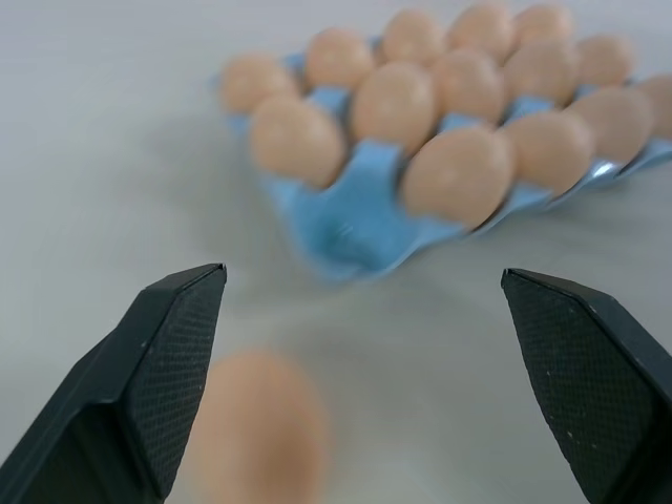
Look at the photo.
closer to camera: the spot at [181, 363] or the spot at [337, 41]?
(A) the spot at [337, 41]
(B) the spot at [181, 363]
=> B
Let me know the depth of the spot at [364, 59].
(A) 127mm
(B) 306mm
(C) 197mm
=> C
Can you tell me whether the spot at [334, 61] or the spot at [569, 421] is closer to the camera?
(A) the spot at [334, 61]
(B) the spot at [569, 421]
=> B
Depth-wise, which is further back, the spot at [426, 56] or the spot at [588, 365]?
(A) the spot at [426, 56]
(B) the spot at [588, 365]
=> A
